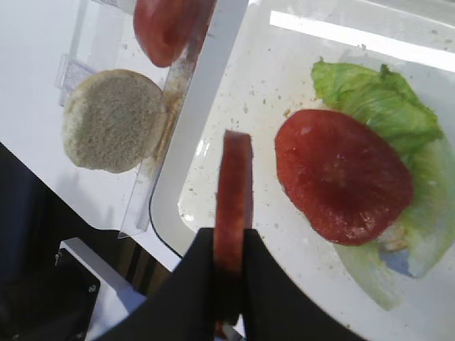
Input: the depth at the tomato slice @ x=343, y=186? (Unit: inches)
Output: roughly 7.3 in
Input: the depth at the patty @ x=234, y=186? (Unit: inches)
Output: roughly 4.0 in
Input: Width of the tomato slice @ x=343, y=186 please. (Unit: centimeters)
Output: roughly 7.9 cm
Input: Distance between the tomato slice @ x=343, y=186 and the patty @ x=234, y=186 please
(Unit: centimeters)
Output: roughly 10.4 cm
